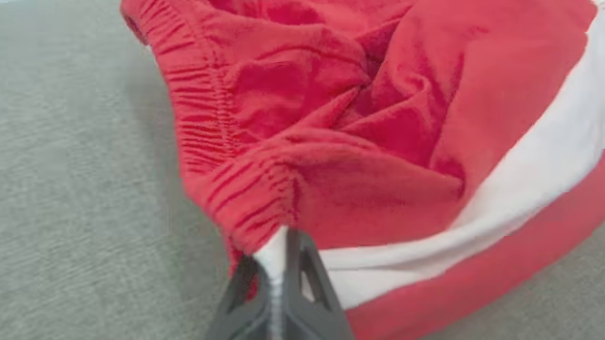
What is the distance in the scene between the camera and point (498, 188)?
0.484 feet

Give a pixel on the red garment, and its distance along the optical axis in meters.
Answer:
(416, 115), 0.169 meters

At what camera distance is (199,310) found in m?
0.142

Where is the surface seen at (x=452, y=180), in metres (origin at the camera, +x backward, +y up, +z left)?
(-0.139, -0.003, -0.046)

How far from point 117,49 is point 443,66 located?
0.182 m

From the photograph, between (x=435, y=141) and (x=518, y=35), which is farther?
(x=518, y=35)

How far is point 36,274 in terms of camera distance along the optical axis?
0.467 ft

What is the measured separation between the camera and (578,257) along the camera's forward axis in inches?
7.37

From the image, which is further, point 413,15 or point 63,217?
point 413,15

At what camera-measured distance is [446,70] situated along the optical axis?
181mm

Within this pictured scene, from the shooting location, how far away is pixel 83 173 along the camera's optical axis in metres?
0.179

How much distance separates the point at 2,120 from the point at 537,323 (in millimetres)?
243

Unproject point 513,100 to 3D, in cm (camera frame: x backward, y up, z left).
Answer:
(-16.7, 2.4, -7.6)

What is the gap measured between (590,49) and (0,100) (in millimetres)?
269

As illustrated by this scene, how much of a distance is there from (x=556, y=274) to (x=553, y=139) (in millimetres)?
56

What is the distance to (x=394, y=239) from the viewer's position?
0.127 m

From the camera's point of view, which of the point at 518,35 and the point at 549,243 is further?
the point at 518,35

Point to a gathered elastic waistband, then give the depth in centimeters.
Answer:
(202, 115), 14.9 centimeters

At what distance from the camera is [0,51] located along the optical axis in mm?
251
